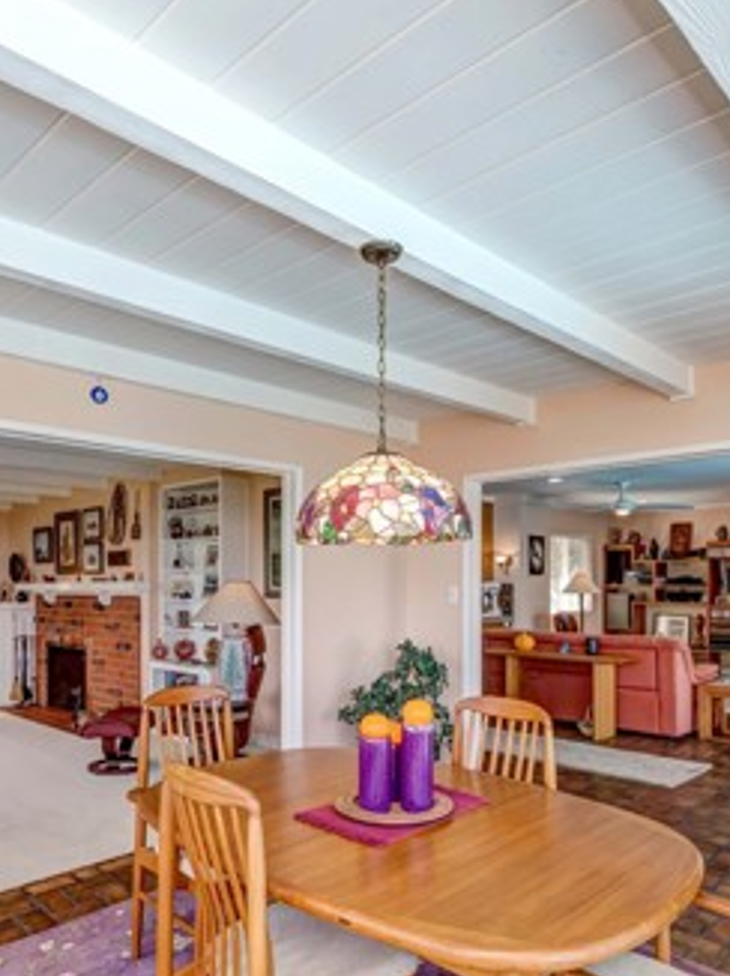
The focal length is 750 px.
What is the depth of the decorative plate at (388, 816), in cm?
203.9
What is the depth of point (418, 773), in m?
2.07
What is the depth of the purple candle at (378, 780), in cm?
205.3
